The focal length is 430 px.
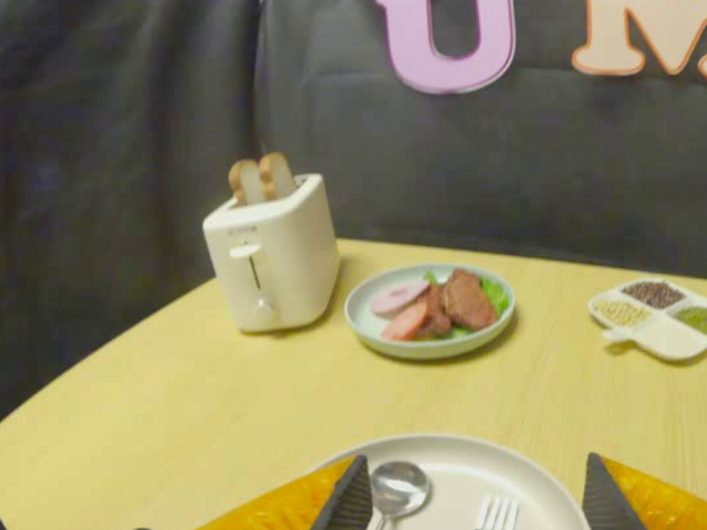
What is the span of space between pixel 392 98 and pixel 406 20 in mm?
193

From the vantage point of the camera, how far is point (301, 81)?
2.988 feet

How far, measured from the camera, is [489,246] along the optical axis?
79.4 cm

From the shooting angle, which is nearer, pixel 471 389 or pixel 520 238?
pixel 471 389

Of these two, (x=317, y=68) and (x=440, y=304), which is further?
(x=317, y=68)

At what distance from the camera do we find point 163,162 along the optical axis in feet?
3.128

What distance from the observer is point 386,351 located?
464 millimetres

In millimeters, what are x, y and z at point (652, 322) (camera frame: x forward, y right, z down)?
(410, 347, 74)

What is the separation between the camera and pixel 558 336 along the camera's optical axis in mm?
450

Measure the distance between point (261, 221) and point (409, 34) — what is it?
21.11 inches

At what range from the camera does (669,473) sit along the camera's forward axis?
0.748ft

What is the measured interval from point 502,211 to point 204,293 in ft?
1.849

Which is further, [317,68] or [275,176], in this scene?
[317,68]

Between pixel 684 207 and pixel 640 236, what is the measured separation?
0.099 m

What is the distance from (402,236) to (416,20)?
1.695 feet

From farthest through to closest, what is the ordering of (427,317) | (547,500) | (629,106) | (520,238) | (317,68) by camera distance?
(317,68)
(520,238)
(629,106)
(427,317)
(547,500)

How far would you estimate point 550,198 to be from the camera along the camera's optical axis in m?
0.685

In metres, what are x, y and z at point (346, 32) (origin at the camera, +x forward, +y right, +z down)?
(0.800, -0.060, -0.568)

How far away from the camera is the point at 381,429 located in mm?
363

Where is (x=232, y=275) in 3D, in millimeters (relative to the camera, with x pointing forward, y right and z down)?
(536, -156, 12)

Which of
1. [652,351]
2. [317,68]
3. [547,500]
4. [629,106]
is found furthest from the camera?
[317,68]

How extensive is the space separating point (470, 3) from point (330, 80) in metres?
0.349

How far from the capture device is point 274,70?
943 millimetres
